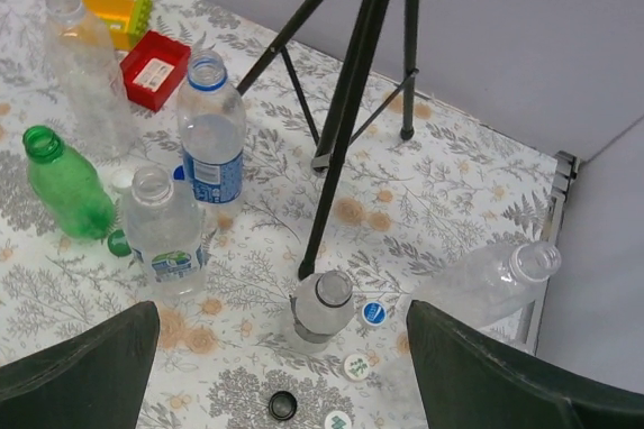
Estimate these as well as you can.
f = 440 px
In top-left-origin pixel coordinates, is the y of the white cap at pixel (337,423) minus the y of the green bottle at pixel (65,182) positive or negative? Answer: positive
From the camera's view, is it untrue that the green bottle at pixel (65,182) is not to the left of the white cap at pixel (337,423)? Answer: yes
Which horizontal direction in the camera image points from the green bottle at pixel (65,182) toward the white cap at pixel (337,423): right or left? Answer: right
